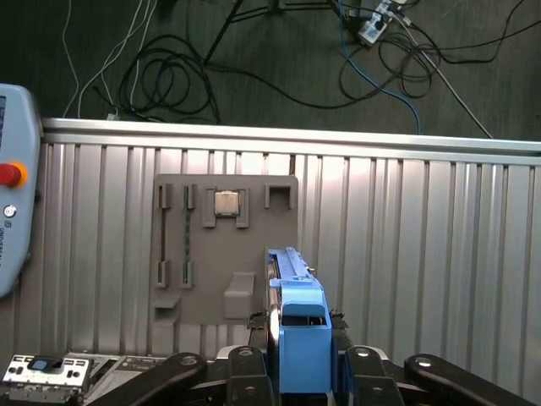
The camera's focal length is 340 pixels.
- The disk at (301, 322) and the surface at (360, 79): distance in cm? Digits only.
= 134.9
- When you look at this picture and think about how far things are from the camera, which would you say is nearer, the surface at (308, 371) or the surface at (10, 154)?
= surface at (308, 371)
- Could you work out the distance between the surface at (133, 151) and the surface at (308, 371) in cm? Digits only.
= 45.1
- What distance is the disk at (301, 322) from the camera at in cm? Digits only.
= 13.8
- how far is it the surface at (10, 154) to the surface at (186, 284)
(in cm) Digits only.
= 29.9
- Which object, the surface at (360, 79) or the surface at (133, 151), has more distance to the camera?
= surface at (360, 79)
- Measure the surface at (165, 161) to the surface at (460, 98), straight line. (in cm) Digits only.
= 128.1
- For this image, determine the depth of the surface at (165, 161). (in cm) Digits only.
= 49.1
